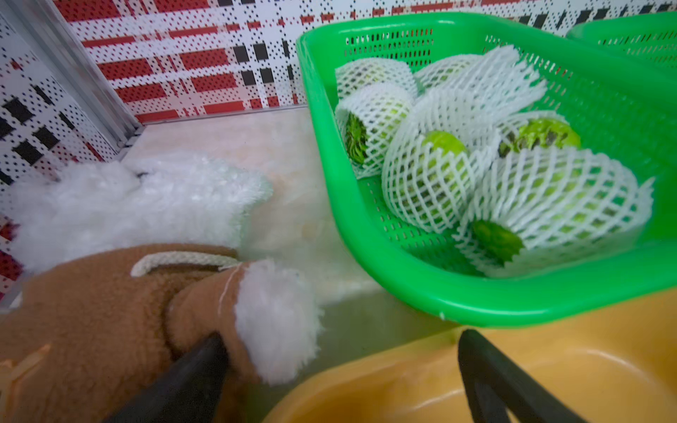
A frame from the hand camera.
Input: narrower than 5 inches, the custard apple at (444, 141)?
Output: Yes
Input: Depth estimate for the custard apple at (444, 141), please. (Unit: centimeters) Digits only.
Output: 16.4
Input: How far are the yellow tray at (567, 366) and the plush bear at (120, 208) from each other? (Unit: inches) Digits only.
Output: 10.8
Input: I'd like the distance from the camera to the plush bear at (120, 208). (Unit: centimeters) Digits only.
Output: 12.9
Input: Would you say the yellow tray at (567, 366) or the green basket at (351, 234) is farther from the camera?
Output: yellow tray
